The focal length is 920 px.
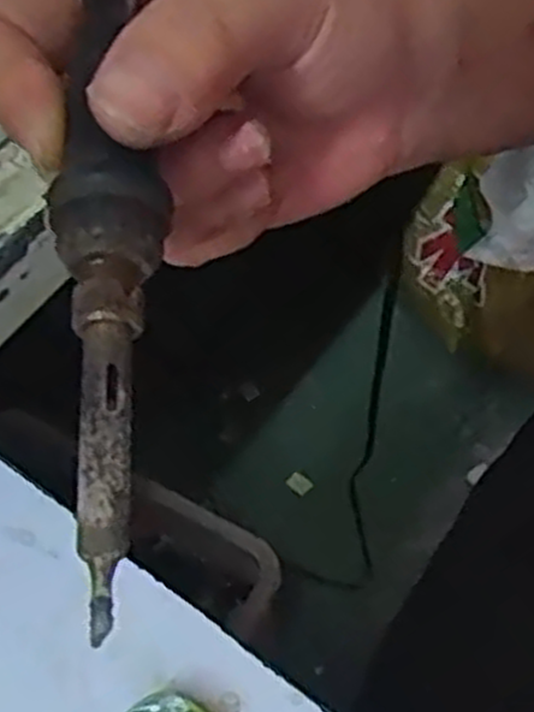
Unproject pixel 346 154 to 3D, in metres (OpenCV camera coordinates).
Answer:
(0.022, -0.054, 0.246)

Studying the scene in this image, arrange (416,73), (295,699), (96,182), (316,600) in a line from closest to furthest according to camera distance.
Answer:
(96,182), (416,73), (295,699), (316,600)

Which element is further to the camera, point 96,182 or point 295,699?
point 295,699

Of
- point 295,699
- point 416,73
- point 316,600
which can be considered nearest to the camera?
point 416,73

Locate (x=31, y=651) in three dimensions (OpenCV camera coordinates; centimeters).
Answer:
(-8.0, 10.2, 32.7)

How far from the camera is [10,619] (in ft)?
1.09

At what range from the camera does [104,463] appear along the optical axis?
0.526 ft

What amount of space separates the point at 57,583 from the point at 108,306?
0.20 m

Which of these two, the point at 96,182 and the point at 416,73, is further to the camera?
the point at 416,73

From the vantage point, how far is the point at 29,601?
0.34 metres

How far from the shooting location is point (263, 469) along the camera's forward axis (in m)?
1.06

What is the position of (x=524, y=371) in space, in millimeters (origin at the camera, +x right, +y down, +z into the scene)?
(295, 17, 1036)

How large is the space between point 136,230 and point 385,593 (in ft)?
2.94

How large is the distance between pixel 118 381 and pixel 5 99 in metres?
0.06

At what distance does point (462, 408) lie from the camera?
1.08 metres

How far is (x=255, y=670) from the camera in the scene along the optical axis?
1.012 feet

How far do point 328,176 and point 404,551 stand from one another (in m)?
0.84

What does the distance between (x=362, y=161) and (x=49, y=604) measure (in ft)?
0.63

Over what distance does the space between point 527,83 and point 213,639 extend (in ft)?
0.69

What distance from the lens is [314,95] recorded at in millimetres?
214

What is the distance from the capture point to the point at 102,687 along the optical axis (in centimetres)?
31.6

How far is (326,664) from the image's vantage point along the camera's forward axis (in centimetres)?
97.7
